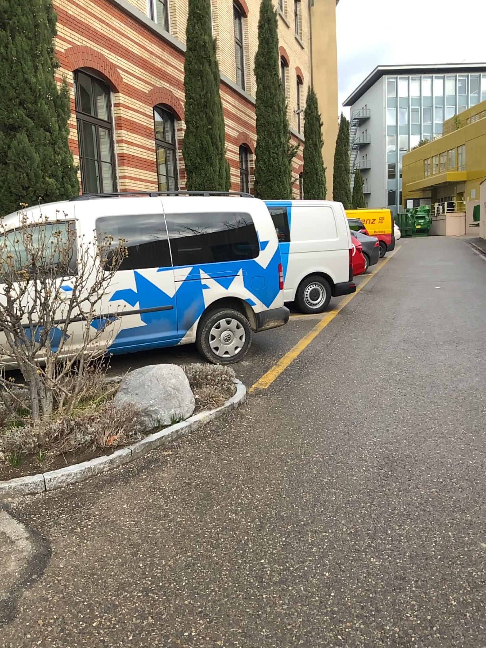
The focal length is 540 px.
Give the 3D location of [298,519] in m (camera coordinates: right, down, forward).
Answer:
(0.30, 1.06, 2.82)

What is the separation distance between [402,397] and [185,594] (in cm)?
271

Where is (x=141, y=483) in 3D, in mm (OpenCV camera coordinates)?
(-607, 1009, 3262)

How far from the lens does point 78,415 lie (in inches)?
143

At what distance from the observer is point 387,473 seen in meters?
3.28

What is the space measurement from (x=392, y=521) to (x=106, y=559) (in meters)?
1.43

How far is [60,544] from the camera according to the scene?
2652 mm

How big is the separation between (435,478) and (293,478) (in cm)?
83

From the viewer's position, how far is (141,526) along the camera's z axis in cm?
279

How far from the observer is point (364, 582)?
2322 millimetres

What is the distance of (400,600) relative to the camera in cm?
221

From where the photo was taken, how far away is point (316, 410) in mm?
4328

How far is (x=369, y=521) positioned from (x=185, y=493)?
3.45 feet

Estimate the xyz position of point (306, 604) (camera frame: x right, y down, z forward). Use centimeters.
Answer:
(26, 117, 219)

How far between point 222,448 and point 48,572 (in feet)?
4.98

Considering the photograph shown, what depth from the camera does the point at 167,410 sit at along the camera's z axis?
396cm

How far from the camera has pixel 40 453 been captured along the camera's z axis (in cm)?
340
